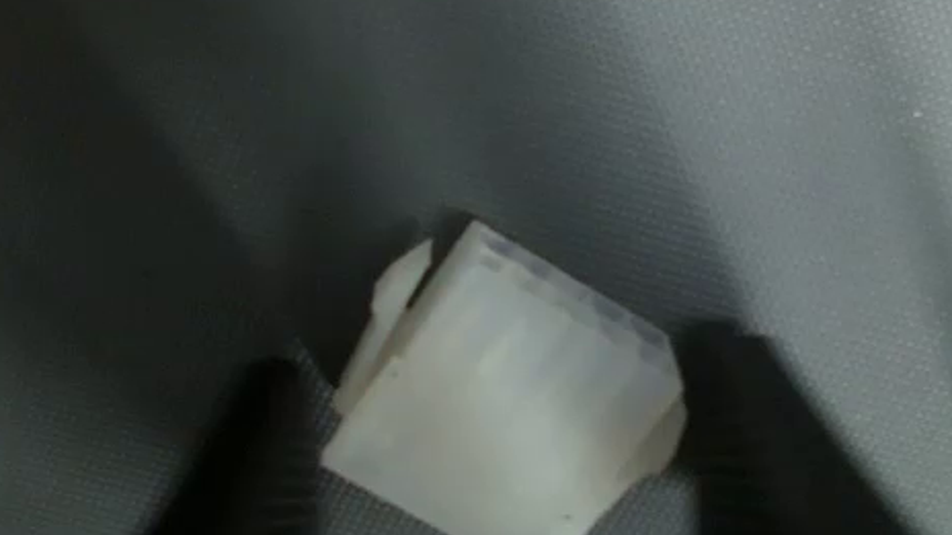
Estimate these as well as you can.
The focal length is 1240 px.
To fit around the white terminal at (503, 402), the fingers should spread 1.1 inches.
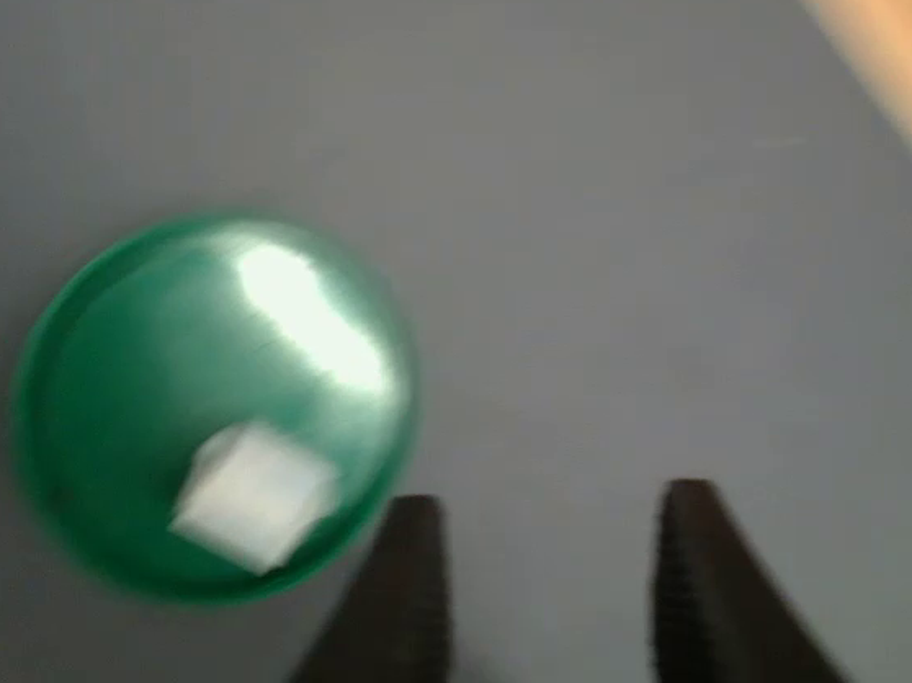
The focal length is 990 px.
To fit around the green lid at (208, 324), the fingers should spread 3.4 inches.
